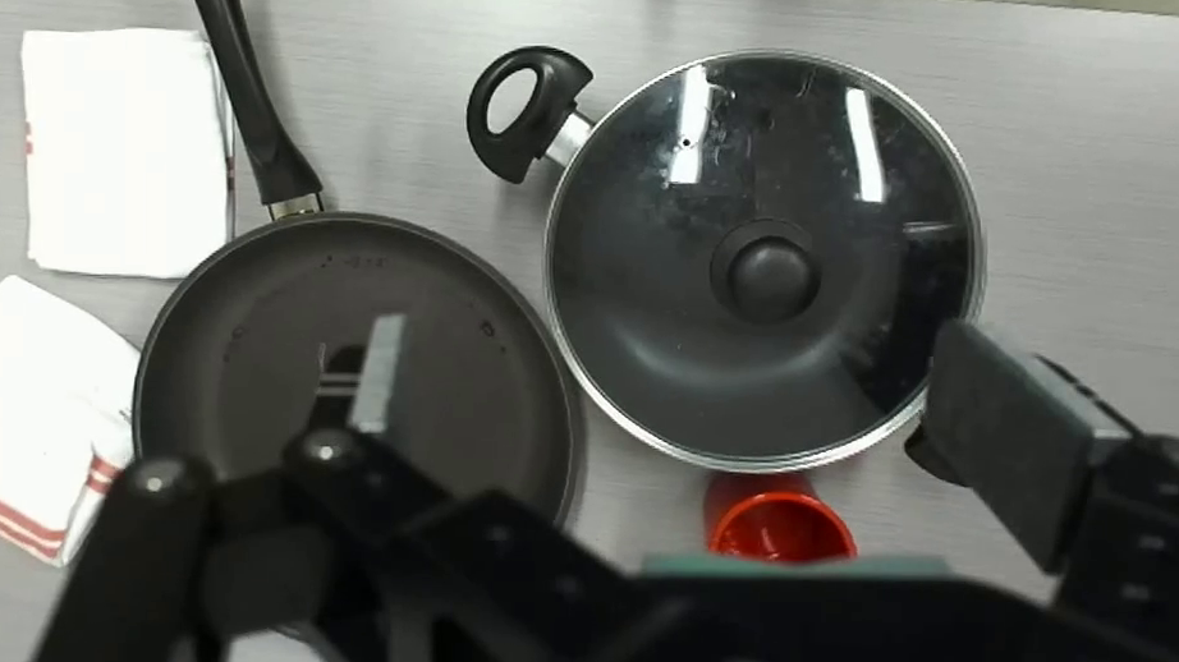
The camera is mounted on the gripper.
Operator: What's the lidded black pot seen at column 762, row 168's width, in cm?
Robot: Around 24.7 centimetres, I'd say.
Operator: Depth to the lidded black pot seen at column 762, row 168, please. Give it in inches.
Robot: It's 22.3 inches away.
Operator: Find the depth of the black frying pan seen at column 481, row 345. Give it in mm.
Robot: 677 millimetres or so.
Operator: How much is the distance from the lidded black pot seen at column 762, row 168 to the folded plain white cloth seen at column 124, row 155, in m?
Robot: Estimated: 0.452 metres.
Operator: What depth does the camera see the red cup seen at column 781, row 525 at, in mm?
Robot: Roughly 635 millimetres.
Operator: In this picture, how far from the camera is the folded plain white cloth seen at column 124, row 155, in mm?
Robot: The depth is 691 millimetres.
